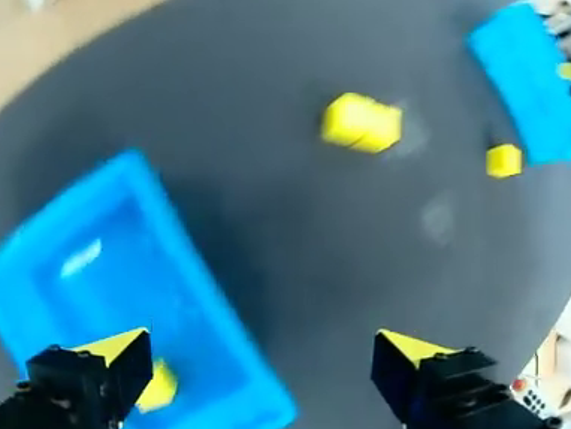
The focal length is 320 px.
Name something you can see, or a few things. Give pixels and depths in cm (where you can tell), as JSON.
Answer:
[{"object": "yellow cube", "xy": [501, 160], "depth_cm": 32.2}, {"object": "binned cube", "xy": [160, 383]}, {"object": "yellow block", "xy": [362, 123], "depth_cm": 27.0}, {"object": "table", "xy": [262, 33], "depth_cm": 28.3}]

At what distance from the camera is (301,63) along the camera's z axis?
0.291 m

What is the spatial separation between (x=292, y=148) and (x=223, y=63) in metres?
0.107

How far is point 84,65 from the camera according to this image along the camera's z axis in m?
0.240

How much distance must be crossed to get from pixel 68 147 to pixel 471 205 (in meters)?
0.441

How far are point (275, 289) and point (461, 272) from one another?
0.223m

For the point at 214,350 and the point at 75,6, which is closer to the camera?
the point at 214,350

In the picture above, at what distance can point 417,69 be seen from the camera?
0.325m

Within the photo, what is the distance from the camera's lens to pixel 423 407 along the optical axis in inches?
2.69

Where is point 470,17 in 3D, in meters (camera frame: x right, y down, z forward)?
(0.299, -0.310, 0.362)

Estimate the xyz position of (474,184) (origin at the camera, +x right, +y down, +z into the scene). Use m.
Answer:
(0.234, -0.037, 0.338)

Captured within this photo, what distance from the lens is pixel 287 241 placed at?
0.921 ft

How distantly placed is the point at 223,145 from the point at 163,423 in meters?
0.277

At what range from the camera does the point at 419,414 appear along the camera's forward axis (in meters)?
0.070

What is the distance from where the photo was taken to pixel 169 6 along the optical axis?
261 mm

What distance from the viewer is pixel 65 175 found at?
9.28 inches

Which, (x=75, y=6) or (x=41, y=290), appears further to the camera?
(x=75, y=6)

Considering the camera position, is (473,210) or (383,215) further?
(473,210)
